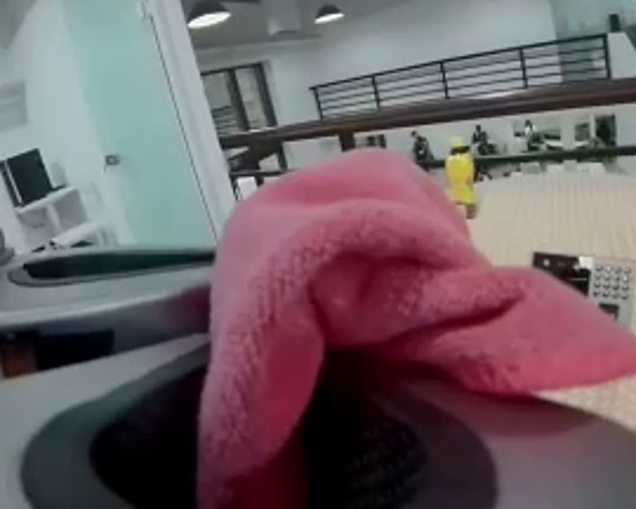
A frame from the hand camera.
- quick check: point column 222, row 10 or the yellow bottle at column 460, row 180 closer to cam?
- the yellow bottle at column 460, row 180
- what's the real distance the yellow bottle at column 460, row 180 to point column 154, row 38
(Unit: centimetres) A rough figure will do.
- 172 cm
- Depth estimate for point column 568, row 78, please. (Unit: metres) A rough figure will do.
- 6.02 m
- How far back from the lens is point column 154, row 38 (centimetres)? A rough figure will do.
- 157 cm
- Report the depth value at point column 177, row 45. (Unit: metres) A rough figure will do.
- 1.62 m
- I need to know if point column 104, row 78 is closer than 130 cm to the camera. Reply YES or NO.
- NO
